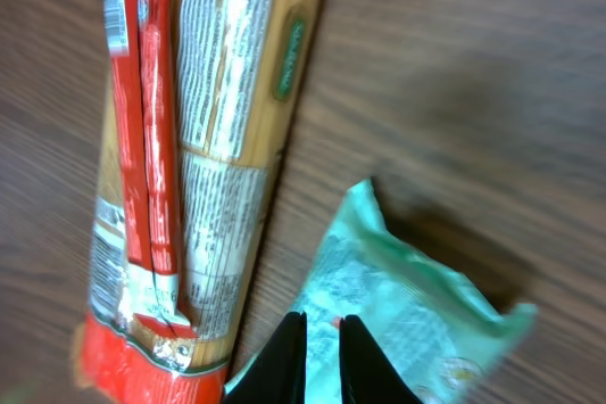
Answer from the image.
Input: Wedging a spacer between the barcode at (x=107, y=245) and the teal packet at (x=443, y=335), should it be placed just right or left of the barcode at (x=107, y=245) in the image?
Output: right
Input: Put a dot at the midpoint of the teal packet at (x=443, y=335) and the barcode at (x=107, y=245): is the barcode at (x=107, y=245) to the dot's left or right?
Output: left
